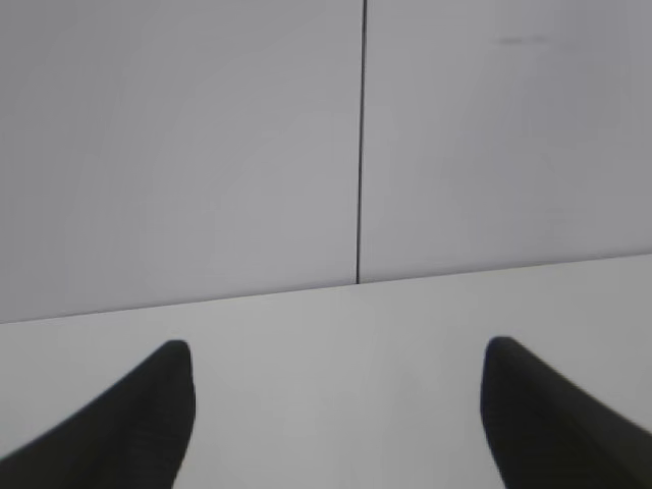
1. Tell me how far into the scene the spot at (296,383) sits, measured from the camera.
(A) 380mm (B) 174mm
(A)
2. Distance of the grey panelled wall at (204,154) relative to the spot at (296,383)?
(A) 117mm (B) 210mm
(B)
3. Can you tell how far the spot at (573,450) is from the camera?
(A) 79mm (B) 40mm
(A)
